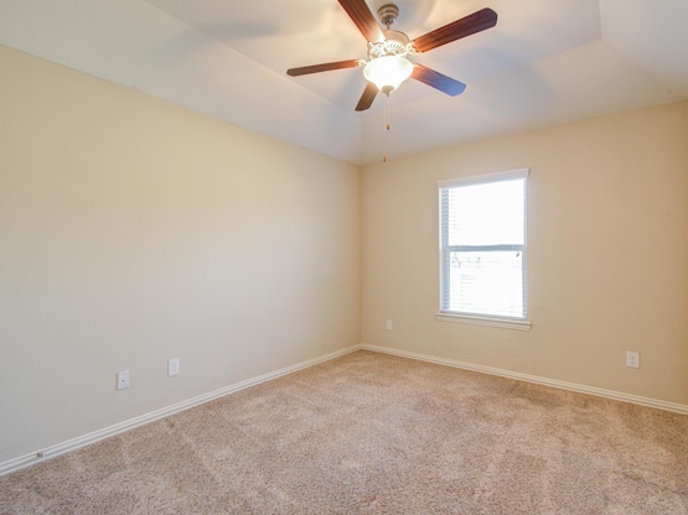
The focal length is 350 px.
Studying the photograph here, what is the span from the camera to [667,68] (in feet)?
7.42

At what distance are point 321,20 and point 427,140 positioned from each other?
1.79 m

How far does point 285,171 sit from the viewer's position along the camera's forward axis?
3.46 m

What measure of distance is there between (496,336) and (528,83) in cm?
220

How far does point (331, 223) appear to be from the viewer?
3998 mm

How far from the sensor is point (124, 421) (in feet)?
7.59

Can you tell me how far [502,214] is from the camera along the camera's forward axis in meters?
3.40

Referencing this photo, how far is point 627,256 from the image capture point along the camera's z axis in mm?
2777

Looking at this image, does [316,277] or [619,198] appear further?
[316,277]

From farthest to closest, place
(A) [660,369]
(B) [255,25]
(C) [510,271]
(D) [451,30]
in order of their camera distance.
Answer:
(C) [510,271] > (A) [660,369] > (B) [255,25] > (D) [451,30]

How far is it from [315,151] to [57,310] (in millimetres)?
2620

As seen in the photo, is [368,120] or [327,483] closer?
[327,483]

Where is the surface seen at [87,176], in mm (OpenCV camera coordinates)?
(-1588, -503, 2163)

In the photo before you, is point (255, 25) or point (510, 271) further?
point (510, 271)

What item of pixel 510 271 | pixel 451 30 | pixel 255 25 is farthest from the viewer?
pixel 510 271

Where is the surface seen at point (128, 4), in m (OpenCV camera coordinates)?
(-1.19, -1.40, 1.93)

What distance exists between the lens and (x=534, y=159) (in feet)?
10.5

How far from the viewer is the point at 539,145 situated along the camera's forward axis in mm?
3165

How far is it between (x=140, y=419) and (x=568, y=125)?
4.02 m

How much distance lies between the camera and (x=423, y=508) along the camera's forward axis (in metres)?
1.59

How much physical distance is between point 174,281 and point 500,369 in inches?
118

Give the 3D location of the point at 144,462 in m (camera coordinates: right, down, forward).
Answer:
(-1.11, 1.14, 1.94)

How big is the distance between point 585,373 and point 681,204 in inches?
57.5
